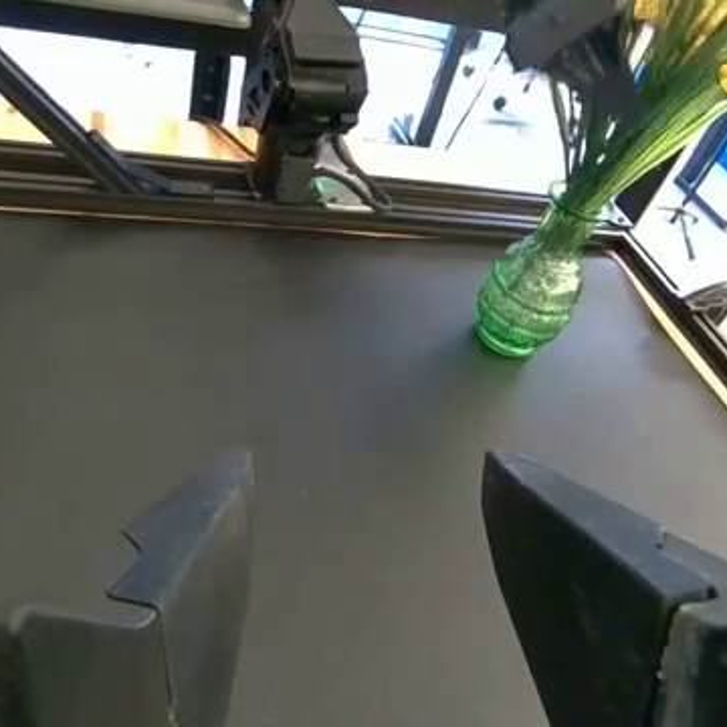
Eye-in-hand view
1. Give the horizontal offset in the image from the fingertips to the vase at pixel [528, 293].
(a) left 15 cm (b) right 15 cm
b
2. Robot, how far forward along the tool axis is the vase at pixel [528, 293] from your fingertips?
(a) 57 cm (b) 28 cm (c) 40 cm
c
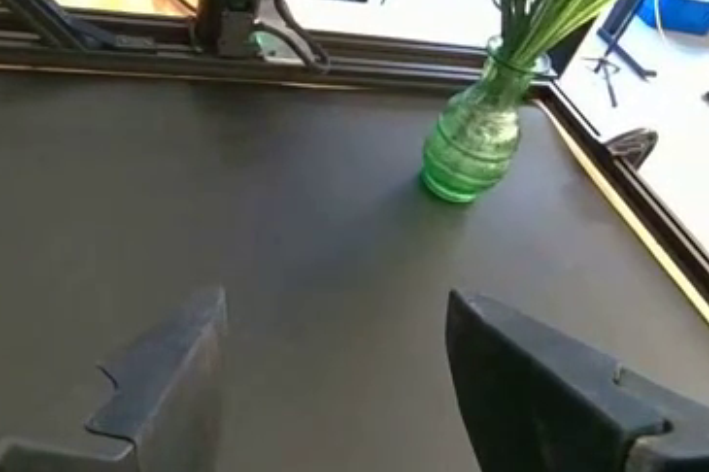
3. Give the horizontal offset in the image from the fingertips to the vase at pixel [472, 138].
(a) left 13 cm (b) right 13 cm
b
4. Robot, how far forward along the tool axis is the vase at pixel [472, 138] from your fingertips?
(a) 22 cm (b) 12 cm (c) 40 cm (d) 7 cm
c
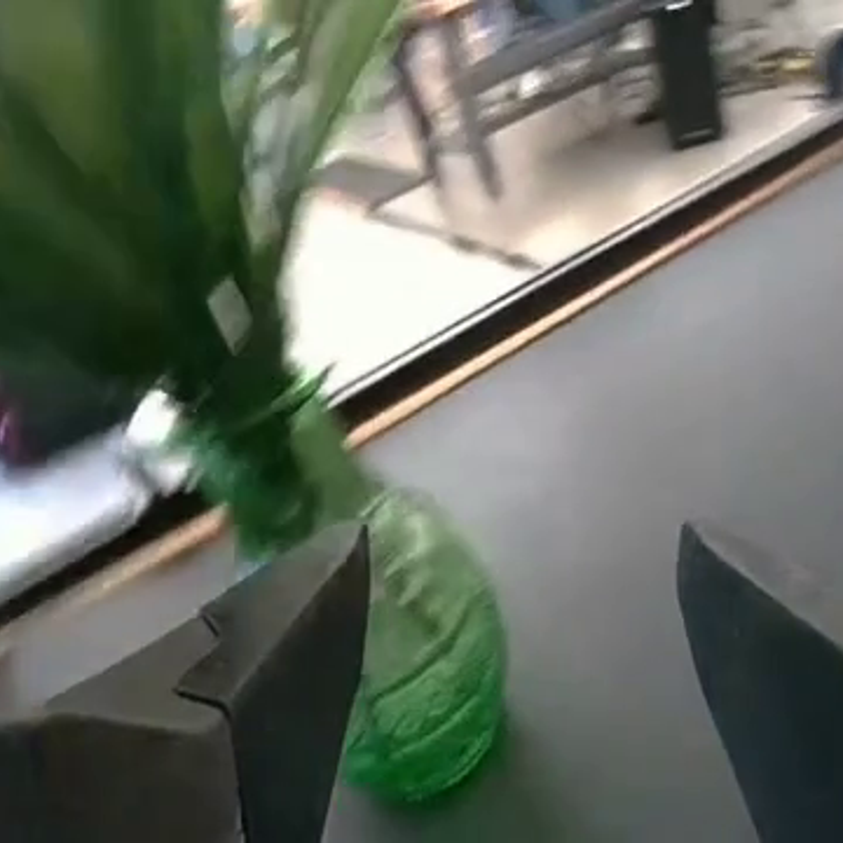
5. Give the horizontal offset in the image from the fingertips to the vase at pixel [289, 478].
(a) right 5 cm (b) left 5 cm
b
6. Robot, how far forward along the tool axis is the vase at pixel [289, 478] from your fingertips?
(a) 3 cm (b) 7 cm
b
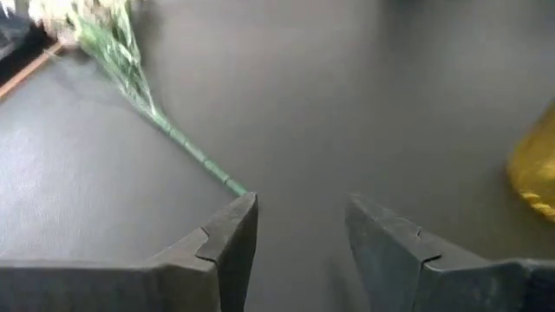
7. Give the horizontal offset in the image from the fingertips to the yellow vase at pixel [531, 168].
(a) left 11 cm (b) right 11 cm
b
8. Robot, how far forward along the tool axis is the yellow vase at pixel [531, 168] from your fingertips? Round it.
3 cm
